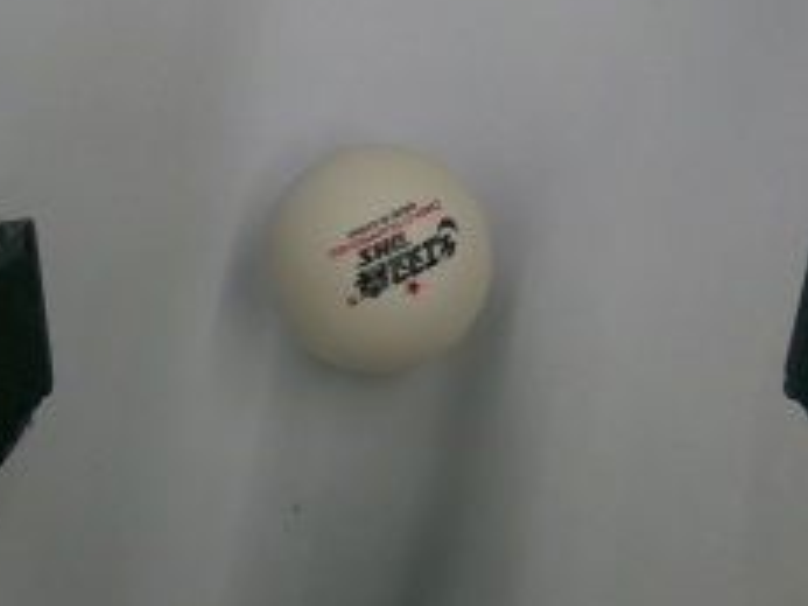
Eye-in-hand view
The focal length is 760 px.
Question: For a two-finger grasp, how wide is the white ball? Reply in plain English.
Answer: Around 3.7 centimetres, I'd say.

